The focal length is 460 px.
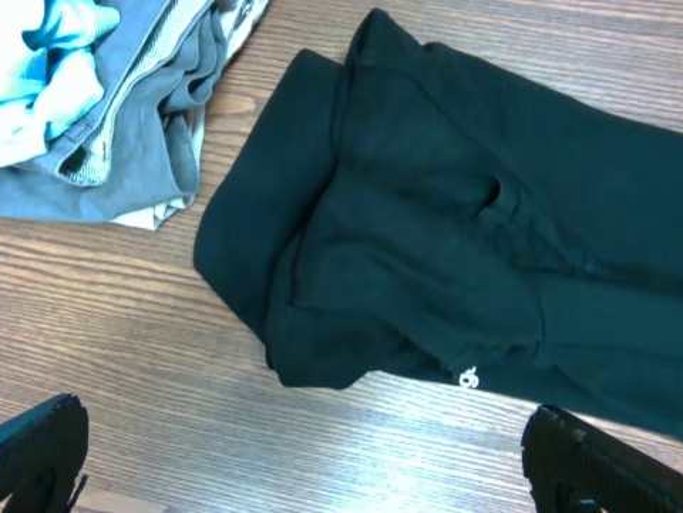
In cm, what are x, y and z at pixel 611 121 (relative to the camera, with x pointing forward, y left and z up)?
(30.6, -17.2, 8.6)

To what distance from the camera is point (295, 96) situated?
310 mm

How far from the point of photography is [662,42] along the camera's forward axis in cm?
31.6

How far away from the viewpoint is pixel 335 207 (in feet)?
0.993

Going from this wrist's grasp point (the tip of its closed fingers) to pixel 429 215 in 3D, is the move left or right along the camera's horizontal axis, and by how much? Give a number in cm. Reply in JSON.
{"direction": "right", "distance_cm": 6.4}

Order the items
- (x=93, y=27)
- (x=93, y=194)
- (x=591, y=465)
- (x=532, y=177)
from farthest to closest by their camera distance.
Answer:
(x=532, y=177) → (x=93, y=194) → (x=93, y=27) → (x=591, y=465)

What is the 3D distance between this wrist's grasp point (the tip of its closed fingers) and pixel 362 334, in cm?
20.6

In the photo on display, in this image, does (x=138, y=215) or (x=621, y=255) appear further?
(x=621, y=255)

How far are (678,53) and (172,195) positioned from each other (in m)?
0.334

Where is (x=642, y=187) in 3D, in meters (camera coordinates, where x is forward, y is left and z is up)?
(0.304, -0.189, 0.044)

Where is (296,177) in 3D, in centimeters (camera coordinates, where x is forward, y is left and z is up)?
(30.9, 3.1, 5.3)

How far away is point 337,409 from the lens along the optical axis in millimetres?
308

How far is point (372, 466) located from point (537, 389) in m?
0.118

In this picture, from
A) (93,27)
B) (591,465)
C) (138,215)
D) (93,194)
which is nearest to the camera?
(591,465)

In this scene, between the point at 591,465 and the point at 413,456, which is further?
the point at 413,456

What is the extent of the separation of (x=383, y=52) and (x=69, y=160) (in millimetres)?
204

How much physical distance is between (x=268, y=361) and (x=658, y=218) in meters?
0.265

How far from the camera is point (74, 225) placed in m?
0.310

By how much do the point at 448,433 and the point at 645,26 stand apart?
0.975ft

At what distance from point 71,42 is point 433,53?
8.46 inches

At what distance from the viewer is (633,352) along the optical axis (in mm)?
296

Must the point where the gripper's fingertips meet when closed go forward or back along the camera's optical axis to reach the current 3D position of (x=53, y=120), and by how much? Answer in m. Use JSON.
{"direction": "forward", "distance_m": 0.127}

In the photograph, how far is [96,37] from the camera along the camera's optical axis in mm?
235

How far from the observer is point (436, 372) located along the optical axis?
304mm

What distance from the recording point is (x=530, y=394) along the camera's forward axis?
30.6 cm

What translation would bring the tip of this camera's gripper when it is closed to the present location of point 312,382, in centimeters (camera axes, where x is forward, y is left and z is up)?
(20.7, 1.2, -4.9)
